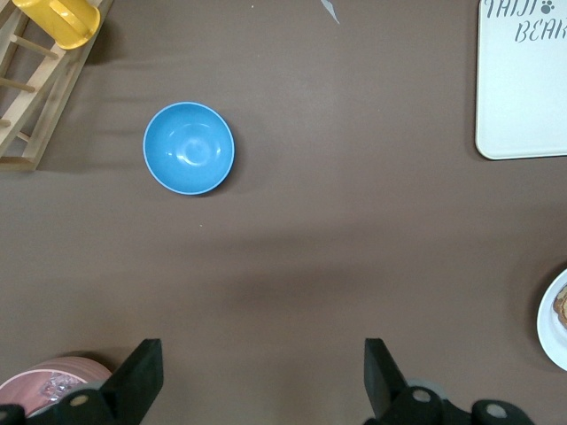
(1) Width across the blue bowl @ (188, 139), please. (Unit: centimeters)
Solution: That'd be about 13.4 centimeters.
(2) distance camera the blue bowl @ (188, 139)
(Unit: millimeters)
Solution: That's 538 millimeters.
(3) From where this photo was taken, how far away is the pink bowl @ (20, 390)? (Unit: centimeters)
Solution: Its depth is about 57.0 centimeters.
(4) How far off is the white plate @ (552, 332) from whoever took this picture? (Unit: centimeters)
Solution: Roughly 59.7 centimeters.
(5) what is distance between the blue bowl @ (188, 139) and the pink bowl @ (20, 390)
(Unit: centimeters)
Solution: Close to 50.4 centimeters.
